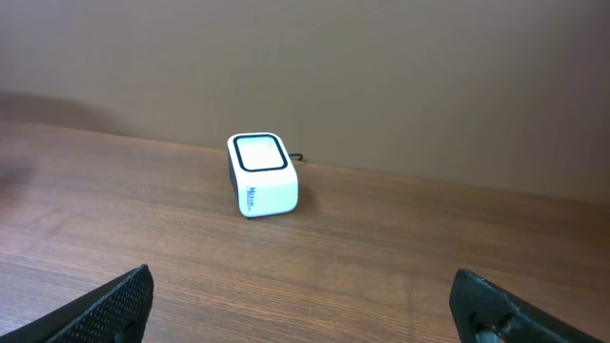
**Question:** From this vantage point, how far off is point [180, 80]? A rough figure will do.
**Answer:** 25 inches

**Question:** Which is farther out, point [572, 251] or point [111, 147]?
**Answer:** point [111, 147]

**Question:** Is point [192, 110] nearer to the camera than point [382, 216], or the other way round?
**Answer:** point [382, 216]

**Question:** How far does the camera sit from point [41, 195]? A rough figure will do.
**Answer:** 18 inches

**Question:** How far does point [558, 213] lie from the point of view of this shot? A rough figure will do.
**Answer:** 21 inches

